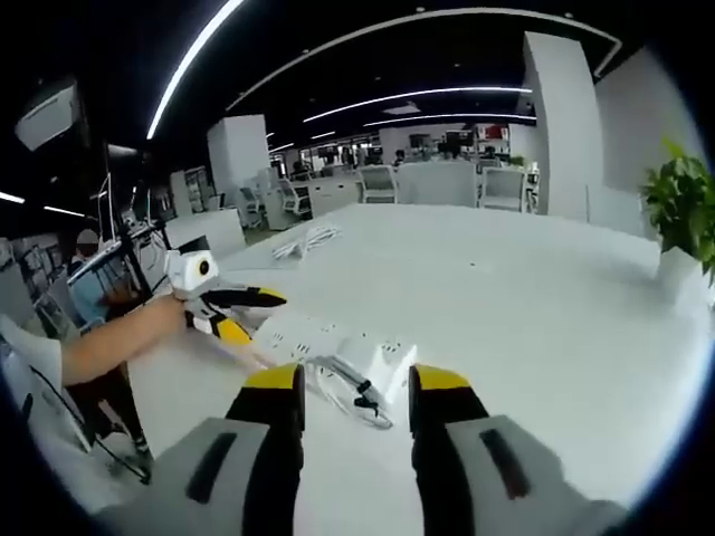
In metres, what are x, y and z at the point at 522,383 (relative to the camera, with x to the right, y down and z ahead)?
(0.180, 0.128, 0.186)

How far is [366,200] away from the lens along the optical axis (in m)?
2.603

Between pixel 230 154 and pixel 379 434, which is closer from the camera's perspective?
pixel 379 434

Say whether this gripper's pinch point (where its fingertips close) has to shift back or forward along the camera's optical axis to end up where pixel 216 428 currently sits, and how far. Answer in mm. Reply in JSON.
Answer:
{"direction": "back", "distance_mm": 78}

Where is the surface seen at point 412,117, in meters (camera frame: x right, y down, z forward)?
(1.194, -3.155, 4.213)

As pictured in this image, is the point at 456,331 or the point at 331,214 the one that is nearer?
the point at 456,331

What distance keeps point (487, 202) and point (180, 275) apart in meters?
2.224

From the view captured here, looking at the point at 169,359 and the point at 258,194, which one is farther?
the point at 258,194

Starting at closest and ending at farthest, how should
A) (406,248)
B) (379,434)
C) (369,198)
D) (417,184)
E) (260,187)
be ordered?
(379,434) → (406,248) → (417,184) → (369,198) → (260,187)

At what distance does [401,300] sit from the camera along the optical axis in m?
0.376

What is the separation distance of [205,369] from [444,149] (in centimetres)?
491.2

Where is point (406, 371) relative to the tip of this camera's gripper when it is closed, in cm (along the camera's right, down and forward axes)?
(4.2, 6.0, 10.7)

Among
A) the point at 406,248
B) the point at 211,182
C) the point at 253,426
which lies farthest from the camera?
the point at 211,182

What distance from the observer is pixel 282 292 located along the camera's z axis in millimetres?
454

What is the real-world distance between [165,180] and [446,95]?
6153 millimetres

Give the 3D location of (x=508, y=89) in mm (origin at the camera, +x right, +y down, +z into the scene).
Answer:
(2773, -3210, 2695)

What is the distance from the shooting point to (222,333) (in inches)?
10.21

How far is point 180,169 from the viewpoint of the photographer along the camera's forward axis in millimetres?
3699

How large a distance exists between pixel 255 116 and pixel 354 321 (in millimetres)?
5015

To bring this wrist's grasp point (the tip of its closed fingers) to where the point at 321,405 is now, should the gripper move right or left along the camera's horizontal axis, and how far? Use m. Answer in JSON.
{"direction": "left", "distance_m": 0.049}

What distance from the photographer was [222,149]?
11.716 feet

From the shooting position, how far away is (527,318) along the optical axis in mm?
275

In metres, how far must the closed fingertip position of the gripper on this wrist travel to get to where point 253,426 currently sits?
0.084

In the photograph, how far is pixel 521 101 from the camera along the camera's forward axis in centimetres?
282.4

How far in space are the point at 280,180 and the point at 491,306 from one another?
11.767 ft

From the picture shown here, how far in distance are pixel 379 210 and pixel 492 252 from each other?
625mm

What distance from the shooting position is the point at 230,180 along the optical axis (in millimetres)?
3751
